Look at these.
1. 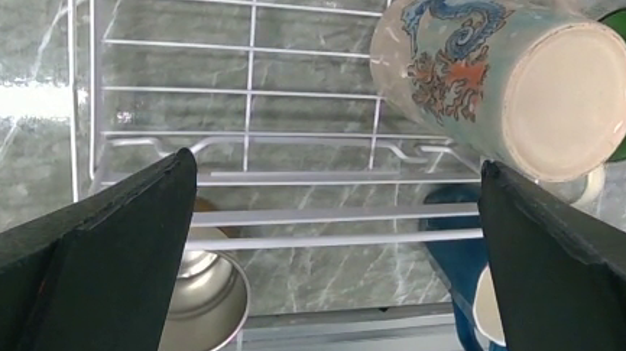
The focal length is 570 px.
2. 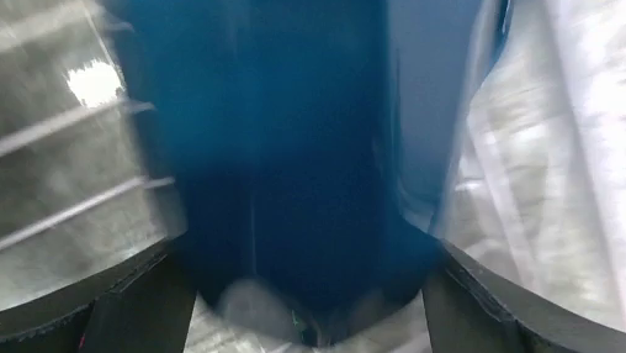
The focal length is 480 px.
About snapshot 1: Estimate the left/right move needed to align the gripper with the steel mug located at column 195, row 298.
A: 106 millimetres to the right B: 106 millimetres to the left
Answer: B
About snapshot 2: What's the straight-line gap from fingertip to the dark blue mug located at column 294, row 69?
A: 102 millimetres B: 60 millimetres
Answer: B
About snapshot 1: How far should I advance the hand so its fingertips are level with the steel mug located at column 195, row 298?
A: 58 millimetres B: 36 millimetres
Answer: A
